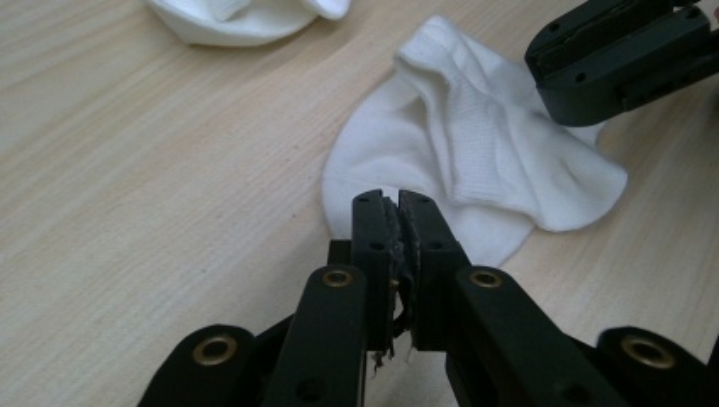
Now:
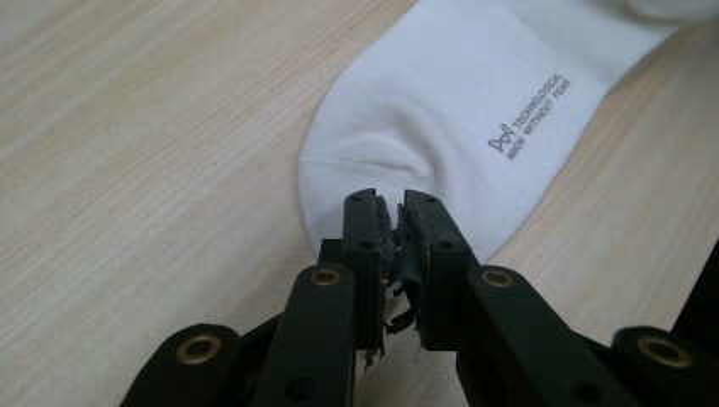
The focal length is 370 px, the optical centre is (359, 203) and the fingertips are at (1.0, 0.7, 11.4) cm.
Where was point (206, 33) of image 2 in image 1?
[199, 133]
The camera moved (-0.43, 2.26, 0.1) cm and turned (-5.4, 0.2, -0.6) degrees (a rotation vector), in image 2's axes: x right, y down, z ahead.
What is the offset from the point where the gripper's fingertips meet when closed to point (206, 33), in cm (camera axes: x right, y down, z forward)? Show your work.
In image 1: (199, 133)
Lens distortion: small
Corrected for the turn = (199, 133) rotated by (5.4, -0.2, 0.6) degrees = (195, 94)
Parallax in y = 94 - 33 = 61 px
Pixels from centre = 94 - 203 = -109 px
Depth = (focal length × move down - pixels from centre × move ahead) / parallax = (370 × 2.26 - (-109) × 0.1) / 61 = (836.2 - (-10.9)) / 61 = 847.1 / 61 = 13.9 cm
Right of the camera = (x - centre x) × depth / focal length = (206 - 359) × 13.9 / 370 = -5.7 cm
Down from the camera = (y - centre y) × depth / focal length = (33 - 203) × 13.9 / 370 = -6.4 cm
From the fingertips = (right, down, depth) - fingertips = (-5.7, -6.4, 13.9) - (1.0, 0.7, 11.4) = (-6.7, -7.1, 2.5) cm
Would the fingertips close on that exact spot? no
